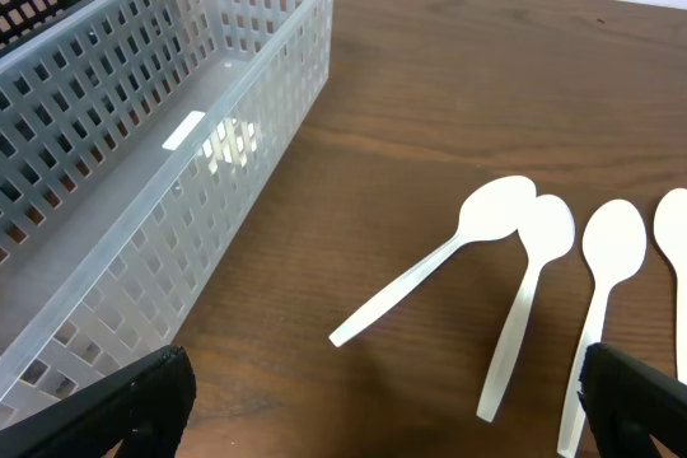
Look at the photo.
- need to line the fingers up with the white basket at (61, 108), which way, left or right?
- Left.
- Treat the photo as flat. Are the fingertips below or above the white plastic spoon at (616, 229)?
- Below.
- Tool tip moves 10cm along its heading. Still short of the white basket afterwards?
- Yes.
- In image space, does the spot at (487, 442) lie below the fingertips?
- Yes.
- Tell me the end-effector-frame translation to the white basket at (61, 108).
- Left by 18.5cm, then up by 3.5cm, then forward by 17.1cm.
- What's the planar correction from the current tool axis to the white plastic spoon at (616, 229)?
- Right by 15.8cm, then down by 4.5cm.
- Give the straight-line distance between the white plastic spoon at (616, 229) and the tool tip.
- 24.4cm.
